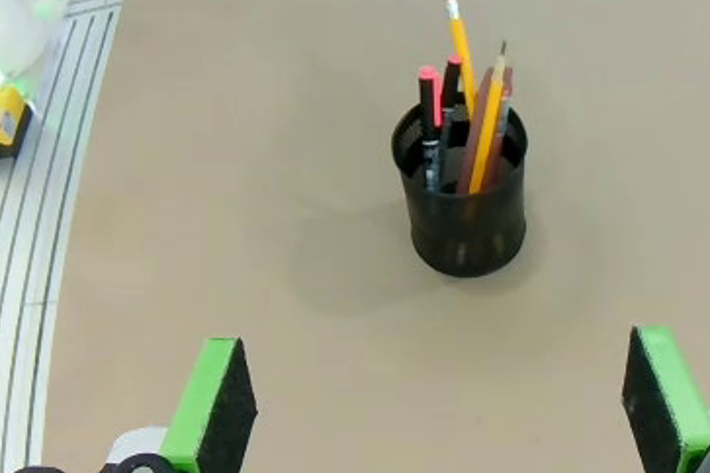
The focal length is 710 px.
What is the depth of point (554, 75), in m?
0.590
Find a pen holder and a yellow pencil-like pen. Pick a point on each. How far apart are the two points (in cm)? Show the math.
Pen holder: pixel (468, 237), depth ≈ 44.4 cm
Yellow pencil-like pen: pixel (462, 53), depth ≈ 42.7 cm
Difference in the image plane ≈ 11.3 cm
Depth difference = 44.4 - 42.7 = 1.7 cm
Total distance = √(difference in the image plane² + depth difference²) = √(11.3² + 1.7²) = 11.4 cm
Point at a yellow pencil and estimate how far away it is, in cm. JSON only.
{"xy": [497, 73], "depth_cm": 42.5}
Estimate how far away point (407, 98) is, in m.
0.591
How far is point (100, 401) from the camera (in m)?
0.443
